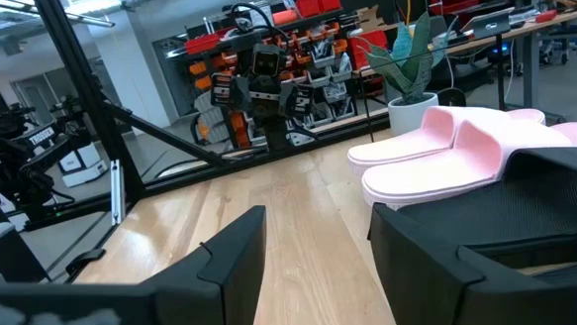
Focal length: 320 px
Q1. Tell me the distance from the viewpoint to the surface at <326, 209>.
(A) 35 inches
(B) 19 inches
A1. B

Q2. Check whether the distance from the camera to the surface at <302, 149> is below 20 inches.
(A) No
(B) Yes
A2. A

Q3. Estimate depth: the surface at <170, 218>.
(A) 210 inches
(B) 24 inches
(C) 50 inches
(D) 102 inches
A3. B

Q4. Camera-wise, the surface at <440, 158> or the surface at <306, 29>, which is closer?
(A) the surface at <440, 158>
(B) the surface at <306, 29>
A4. A

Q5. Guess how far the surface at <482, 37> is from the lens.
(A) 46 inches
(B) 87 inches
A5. B

